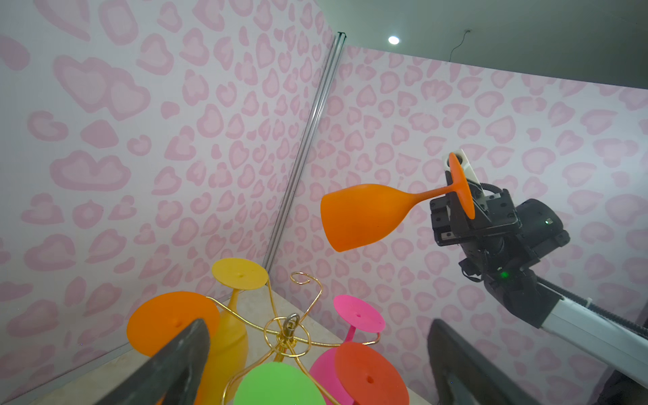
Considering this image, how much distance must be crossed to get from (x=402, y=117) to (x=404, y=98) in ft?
0.195

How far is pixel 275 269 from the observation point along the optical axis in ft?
3.206

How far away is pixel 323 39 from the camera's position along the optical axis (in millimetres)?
791

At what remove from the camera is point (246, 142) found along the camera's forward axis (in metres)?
0.654

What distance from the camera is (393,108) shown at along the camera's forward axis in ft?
2.577

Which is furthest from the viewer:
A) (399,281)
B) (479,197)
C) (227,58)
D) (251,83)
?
(399,281)

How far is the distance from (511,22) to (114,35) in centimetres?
261.8

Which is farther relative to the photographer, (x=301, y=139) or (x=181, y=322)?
(x=301, y=139)

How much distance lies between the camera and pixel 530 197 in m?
0.638

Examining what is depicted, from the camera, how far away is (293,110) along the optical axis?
0.784m

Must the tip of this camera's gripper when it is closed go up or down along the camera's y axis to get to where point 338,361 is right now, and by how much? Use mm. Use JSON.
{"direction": "down", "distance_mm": 95}

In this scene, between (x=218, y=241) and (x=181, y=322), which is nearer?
(x=181, y=322)

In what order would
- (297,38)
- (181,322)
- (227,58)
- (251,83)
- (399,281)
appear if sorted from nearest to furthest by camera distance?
(181,322) < (227,58) < (251,83) < (297,38) < (399,281)

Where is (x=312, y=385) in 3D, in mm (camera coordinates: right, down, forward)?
(-2, 146, 194)

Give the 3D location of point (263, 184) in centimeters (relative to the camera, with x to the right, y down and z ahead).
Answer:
(-18.0, -5.9, 77.9)

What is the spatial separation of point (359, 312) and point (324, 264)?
56.7 cm

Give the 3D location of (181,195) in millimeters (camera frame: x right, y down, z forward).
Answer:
(-316, -16, 535)

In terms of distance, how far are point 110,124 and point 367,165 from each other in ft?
2.268

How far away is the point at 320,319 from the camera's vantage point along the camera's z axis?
89.2cm

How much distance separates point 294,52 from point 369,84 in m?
0.286

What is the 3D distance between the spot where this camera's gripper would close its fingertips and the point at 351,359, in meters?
0.174

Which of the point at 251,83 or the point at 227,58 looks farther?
the point at 251,83

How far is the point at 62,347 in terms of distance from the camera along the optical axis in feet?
1.395

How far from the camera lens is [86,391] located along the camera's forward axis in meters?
0.414

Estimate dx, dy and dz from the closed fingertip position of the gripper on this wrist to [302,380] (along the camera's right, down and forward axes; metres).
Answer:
(-0.010, 0.092, 0.101)

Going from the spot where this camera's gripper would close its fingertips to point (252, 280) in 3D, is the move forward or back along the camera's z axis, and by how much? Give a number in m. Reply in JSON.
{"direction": "forward", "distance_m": 0.213}
